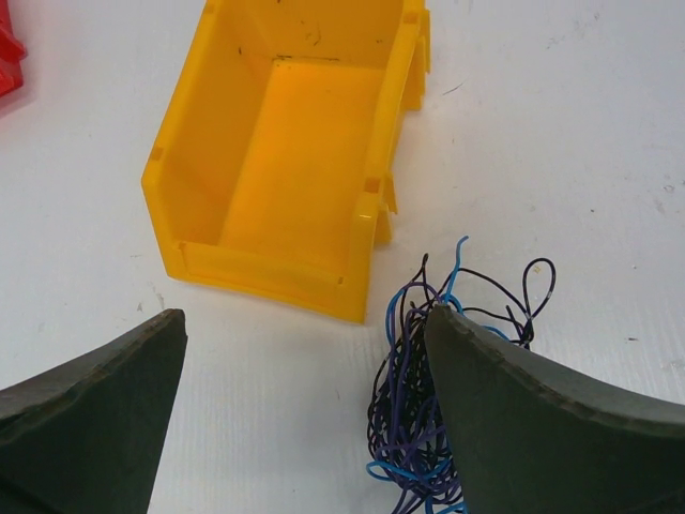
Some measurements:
The photo places the spot at pixel 242,69 at a depth of 28.8 cm.
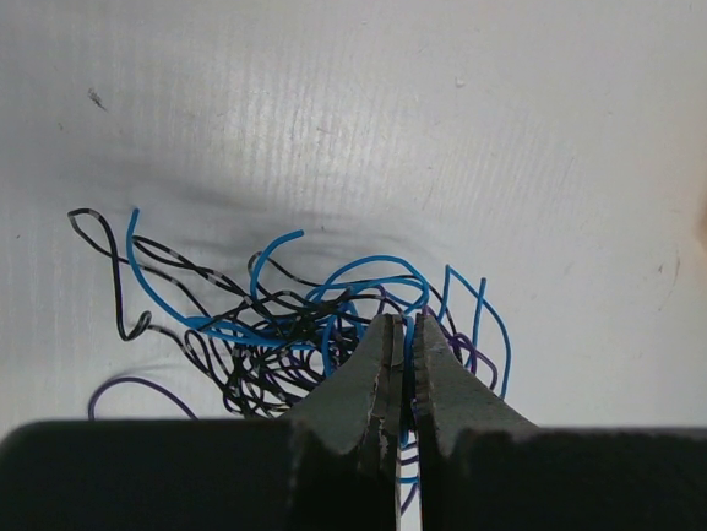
The photo places the spot at pixel 189,162 at a depth of 19.4 cm.
